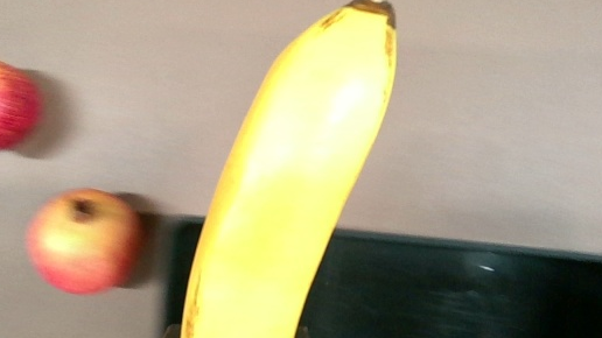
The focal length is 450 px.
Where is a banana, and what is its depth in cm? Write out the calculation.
Location: (312, 124)
Edge pixels: (209, 210), (325, 247)
Apparent span = √((325 - 209)² + (247 - 210)²) = 122 px
Actual span ≈ 3.3 cm
Depth = focal length · actual span / apparent span = 450 · 3.3 / 122 = 12.2 cm
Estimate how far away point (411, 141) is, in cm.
36.2
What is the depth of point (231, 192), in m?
0.119
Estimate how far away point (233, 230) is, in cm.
11.9
